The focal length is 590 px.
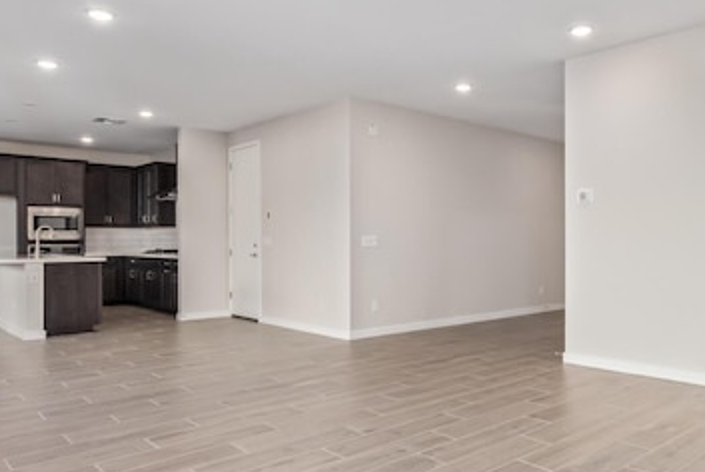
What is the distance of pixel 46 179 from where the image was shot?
987cm

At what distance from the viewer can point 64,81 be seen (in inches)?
247

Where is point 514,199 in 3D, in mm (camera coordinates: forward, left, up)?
(8368, -2393, 541)

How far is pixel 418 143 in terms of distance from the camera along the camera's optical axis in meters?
7.32

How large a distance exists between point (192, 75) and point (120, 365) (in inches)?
110

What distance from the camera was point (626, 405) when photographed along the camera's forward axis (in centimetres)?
375

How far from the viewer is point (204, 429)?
11.9 ft

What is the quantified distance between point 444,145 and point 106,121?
4.51 m

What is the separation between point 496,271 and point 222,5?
5334mm

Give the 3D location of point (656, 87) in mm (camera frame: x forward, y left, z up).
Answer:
(4435, -2431, 1189)

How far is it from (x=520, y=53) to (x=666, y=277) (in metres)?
2.25

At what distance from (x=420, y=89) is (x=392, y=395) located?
3.46 m

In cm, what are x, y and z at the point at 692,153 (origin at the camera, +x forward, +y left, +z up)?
(420, -259, 63)

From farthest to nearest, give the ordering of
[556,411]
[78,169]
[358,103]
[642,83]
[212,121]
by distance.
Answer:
[78,169], [212,121], [358,103], [642,83], [556,411]

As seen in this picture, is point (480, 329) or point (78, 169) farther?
point (78, 169)

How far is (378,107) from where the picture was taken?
274 inches

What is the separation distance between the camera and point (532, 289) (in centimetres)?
856

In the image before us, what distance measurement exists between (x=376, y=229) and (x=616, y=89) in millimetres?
3127

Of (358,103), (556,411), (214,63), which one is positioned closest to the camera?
(556,411)

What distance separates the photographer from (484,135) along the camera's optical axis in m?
8.04

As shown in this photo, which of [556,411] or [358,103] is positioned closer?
[556,411]

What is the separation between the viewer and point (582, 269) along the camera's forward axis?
4.94 metres

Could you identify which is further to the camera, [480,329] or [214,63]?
[480,329]
